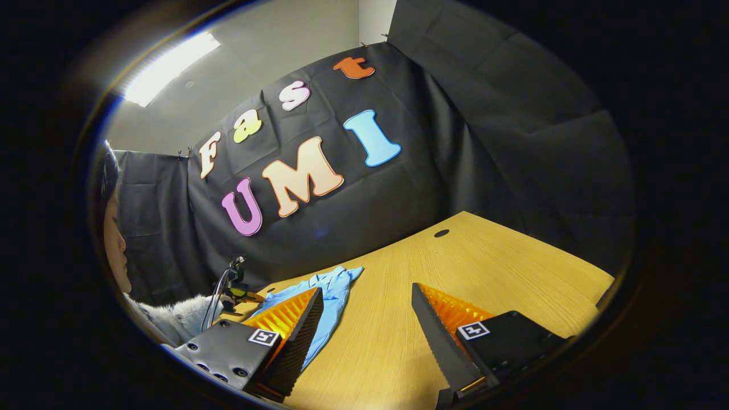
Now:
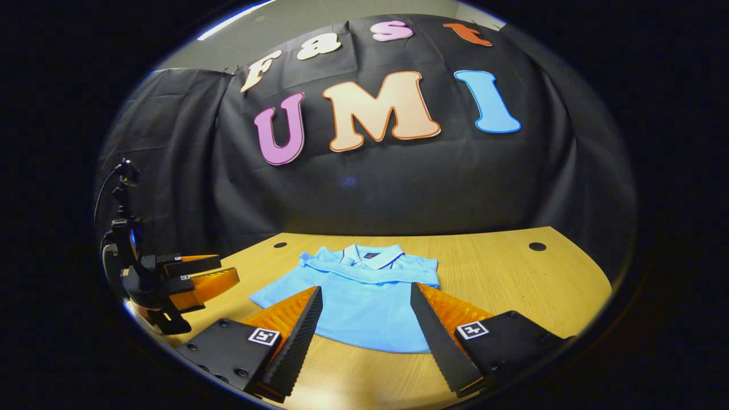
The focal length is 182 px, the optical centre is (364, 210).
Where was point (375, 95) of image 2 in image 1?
[295, 168]
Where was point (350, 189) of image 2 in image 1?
[302, 239]
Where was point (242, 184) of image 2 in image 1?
[230, 254]
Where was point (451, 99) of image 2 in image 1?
[345, 150]
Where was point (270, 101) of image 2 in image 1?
[228, 186]
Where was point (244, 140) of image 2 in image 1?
[218, 220]
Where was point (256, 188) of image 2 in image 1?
[241, 255]
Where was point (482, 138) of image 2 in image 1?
[373, 171]
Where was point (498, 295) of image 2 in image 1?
[393, 276]
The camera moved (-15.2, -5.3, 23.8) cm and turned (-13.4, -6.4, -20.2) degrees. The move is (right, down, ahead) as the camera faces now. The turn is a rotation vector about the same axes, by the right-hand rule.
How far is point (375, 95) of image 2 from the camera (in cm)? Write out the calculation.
Same point in image 1: (295, 168)
Lens distortion: too large to triangulate
Depth by eye ≈ 49.9 cm
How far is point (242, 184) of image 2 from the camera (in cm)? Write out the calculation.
Same point in image 1: (230, 254)
Lens distortion: too large to triangulate
Depth by eye ≈ 70.8 cm
